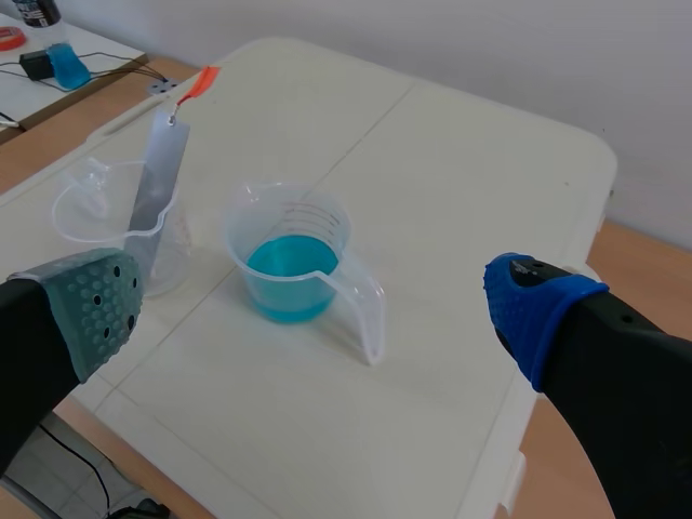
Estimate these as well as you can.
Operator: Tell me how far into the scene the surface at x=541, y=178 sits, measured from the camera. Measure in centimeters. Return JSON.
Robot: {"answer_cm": 46.5}
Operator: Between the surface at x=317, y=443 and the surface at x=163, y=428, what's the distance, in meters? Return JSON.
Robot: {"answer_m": 0.111}
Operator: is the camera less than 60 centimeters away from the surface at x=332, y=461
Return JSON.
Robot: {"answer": true}
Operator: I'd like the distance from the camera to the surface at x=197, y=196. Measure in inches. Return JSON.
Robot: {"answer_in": 17.4}
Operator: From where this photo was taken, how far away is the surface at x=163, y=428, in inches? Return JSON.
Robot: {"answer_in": 11.9}
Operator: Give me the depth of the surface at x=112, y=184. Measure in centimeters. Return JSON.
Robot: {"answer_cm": 35.2}
